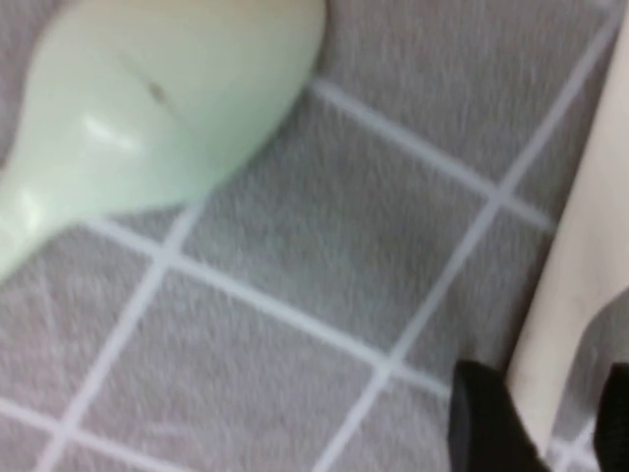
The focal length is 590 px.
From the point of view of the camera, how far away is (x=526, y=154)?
0.12 m

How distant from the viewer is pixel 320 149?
109mm

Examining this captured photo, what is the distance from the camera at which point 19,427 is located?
111 millimetres

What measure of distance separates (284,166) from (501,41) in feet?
0.15

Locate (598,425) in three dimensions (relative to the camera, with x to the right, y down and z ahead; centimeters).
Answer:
(5.6, 3.5, 11.8)

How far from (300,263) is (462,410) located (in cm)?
3.9

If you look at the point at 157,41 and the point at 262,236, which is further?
the point at 262,236

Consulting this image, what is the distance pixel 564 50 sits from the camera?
0.371ft

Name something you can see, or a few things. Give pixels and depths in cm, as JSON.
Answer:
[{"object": "knife", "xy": [579, 295], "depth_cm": 12.0}]

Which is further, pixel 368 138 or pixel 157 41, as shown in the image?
pixel 368 138

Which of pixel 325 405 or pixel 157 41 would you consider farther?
pixel 325 405

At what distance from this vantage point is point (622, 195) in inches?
4.53

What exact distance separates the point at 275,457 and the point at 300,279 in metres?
0.04

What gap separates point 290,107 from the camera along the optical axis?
0.10 meters

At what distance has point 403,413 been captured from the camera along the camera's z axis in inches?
4.90

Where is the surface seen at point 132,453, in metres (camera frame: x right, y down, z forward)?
(-0.035, 0.039, 0.116)

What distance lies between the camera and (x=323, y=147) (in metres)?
0.11

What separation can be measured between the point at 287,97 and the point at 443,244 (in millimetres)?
42
